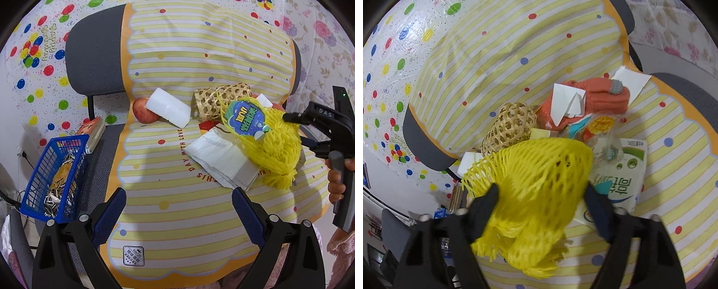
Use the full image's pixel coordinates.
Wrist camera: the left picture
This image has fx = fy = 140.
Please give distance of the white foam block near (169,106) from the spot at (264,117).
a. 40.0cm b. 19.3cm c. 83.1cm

b

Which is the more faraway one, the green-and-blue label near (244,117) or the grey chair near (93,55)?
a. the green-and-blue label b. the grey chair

b

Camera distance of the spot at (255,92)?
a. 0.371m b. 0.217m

a

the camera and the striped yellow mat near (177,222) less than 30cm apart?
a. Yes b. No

a

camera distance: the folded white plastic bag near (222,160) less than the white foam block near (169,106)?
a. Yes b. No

a

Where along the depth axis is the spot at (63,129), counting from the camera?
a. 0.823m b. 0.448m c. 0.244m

b

